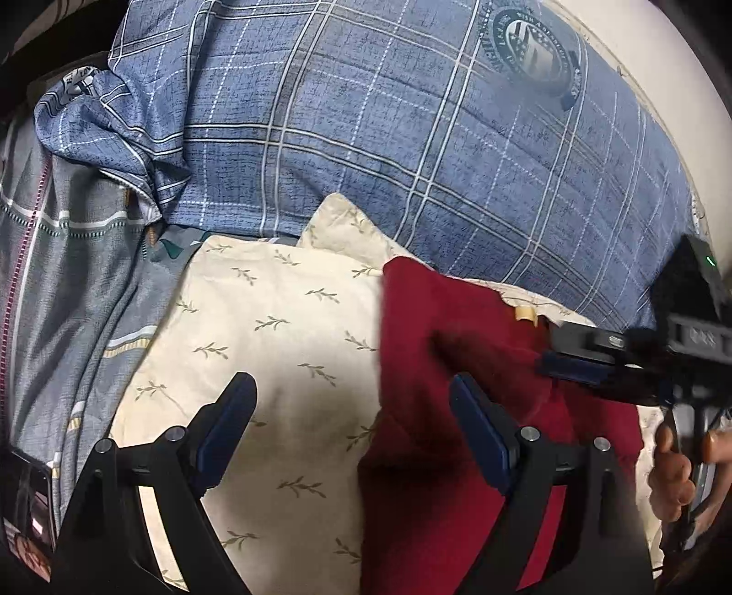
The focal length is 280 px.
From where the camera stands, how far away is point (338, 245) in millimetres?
252

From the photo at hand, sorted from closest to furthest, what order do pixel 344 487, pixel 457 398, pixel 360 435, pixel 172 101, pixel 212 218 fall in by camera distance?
pixel 457 398 < pixel 344 487 < pixel 360 435 < pixel 172 101 < pixel 212 218

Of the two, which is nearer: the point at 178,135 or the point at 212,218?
the point at 178,135

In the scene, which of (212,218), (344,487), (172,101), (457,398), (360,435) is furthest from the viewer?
(212,218)

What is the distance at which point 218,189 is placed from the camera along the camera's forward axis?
0.26 m

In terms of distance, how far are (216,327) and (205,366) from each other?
0.107 feet

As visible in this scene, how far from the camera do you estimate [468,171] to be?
24.3cm

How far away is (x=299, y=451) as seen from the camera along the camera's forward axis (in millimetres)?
138

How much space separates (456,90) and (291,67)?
6.33 inches

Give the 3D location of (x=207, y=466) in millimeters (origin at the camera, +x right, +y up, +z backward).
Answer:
(-42, -48, -63)

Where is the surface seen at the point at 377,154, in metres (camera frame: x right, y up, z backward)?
(0.023, 0.133, -0.235)

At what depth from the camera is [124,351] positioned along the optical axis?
14.3 centimetres

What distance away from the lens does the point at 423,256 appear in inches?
11.48

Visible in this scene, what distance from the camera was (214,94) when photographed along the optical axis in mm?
201

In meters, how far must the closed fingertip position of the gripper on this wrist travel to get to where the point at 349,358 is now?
0.06

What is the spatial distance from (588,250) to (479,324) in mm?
228

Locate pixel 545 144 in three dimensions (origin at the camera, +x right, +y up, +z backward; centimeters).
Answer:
(21.7, 17.5, -22.8)

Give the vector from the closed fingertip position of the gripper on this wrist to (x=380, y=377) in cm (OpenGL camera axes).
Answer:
(1.9, -1.8, -5.4)

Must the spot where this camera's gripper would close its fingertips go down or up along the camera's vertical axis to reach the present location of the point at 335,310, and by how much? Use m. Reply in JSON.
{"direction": "up", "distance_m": 0.026}

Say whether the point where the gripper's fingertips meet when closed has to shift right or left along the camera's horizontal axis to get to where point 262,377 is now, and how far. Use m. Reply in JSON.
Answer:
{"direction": "left", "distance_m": 0.054}

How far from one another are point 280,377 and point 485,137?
0.28m

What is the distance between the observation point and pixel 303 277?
237mm

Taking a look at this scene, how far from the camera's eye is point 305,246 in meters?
0.26

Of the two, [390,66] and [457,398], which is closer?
[457,398]

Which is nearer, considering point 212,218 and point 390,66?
point 390,66

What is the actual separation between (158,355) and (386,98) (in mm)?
285

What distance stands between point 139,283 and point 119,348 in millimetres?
61
